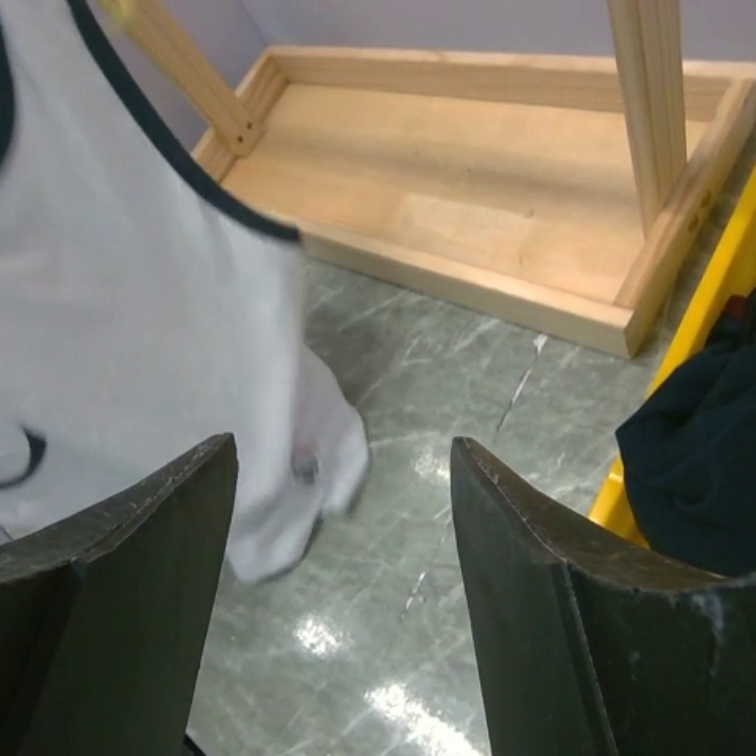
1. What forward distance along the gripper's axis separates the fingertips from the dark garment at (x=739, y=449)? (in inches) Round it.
4 inches
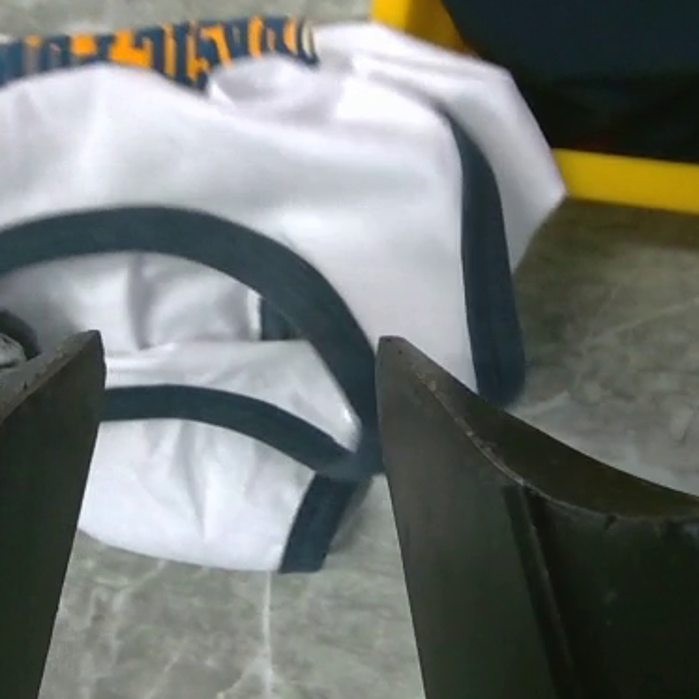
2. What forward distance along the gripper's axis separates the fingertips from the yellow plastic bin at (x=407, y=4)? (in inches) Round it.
5 inches
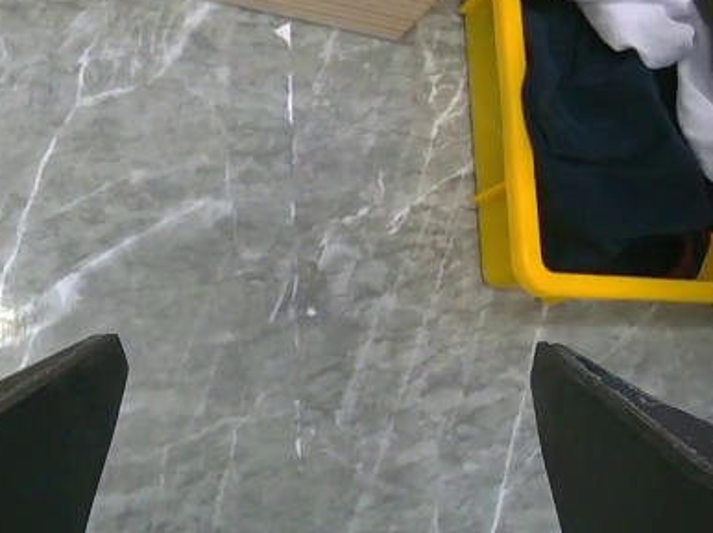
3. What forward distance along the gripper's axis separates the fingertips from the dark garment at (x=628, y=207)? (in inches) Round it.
7 inches
